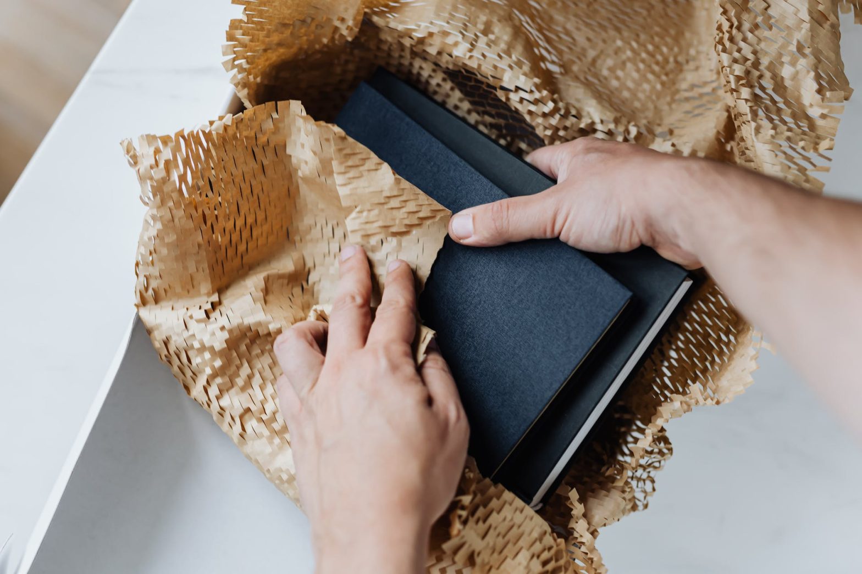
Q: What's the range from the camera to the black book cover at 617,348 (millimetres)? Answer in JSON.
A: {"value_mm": 439}
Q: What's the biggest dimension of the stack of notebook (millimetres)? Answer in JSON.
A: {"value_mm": 234}
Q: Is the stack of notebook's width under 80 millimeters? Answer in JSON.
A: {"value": false}
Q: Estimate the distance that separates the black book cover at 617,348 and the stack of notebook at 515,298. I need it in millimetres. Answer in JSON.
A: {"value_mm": 63}
